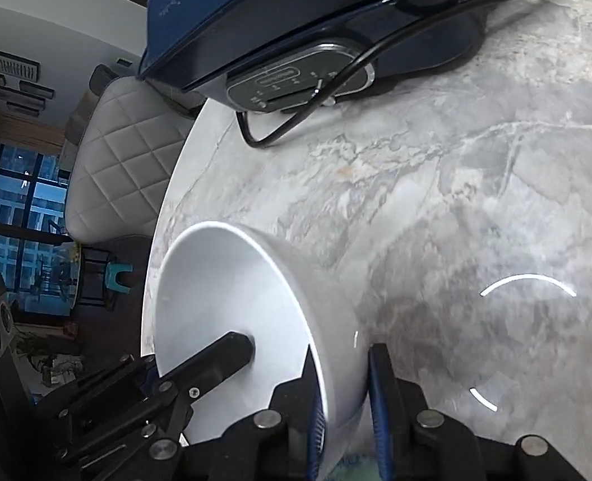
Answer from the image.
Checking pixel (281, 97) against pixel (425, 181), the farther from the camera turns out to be pixel (281, 97).
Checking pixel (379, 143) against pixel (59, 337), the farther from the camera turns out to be pixel (59, 337).
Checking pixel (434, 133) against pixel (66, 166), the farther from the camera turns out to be pixel (66, 166).
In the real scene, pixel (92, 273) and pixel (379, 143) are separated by 3.670 m, point to point.
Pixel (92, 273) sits 3.155 m from the camera.
